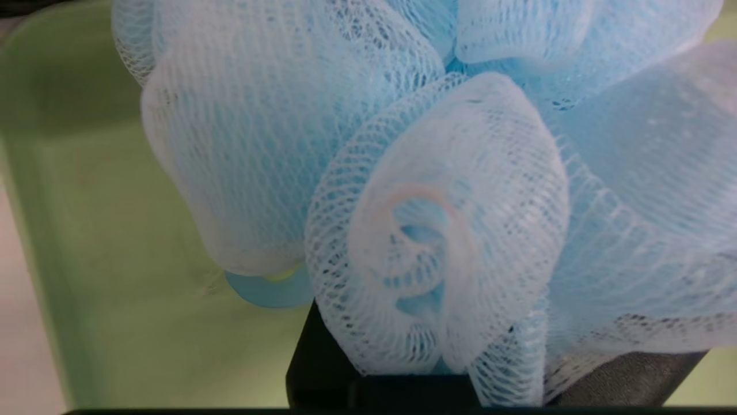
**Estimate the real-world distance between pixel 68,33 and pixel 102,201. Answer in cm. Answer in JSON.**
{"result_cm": 6.1}

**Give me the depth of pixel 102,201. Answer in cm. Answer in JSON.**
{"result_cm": 14.2}

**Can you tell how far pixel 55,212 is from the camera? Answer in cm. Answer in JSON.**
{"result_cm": 13.9}

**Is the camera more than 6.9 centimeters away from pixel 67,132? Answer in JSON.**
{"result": true}

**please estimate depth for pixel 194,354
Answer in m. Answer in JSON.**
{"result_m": 0.147}

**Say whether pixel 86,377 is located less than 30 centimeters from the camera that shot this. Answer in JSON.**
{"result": true}

